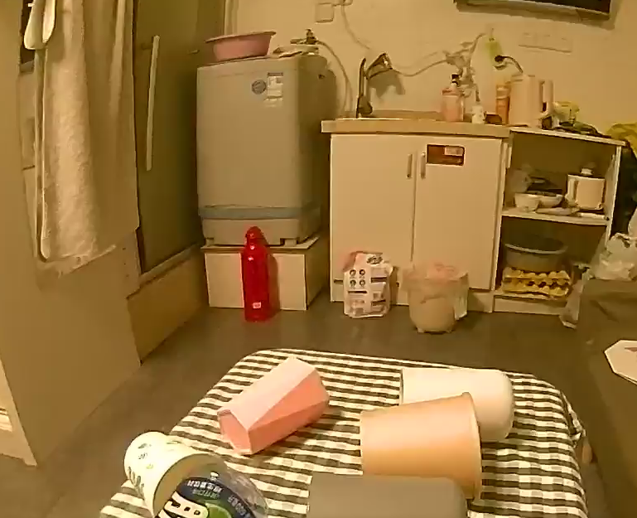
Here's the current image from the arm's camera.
How far does pixel 10,171 lie from the point of view of this shot? Write numbers in words. One hundred sixteen centimetres
How far does pixel 346,19 lie from the point of view of this shot? Write numbers in words. Two hundred thirty-four centimetres
How far does pixel 634,151 lie from the point of view of this shot? Write numbers in words. One hundred eighty-five centimetres
How far does pixel 458,218 lie from the point of view of this shot? Write numbers in words. Two hundred four centimetres
How far does pixel 196,210 lie from the point of view of this shot? Write numbers in words. Two hundred twenty-seven centimetres
How far does pixel 123,123 lie from the point of view of this shot? Write numbers in words. One hundred fifty-seven centimetres
From this vantage point, how far off is pixel 559,159? Write numbers in words. Two hundred eight centimetres
